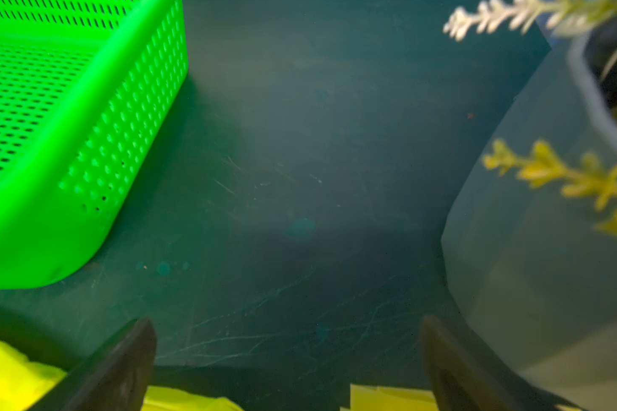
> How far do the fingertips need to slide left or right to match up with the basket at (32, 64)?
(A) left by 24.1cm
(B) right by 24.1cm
A
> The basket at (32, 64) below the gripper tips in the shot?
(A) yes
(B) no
B
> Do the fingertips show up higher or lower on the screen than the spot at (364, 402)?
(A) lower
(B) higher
B
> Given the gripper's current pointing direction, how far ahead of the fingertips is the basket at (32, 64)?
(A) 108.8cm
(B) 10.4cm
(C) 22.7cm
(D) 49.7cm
C
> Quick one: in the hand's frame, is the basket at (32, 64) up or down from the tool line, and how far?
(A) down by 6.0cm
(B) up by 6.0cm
B
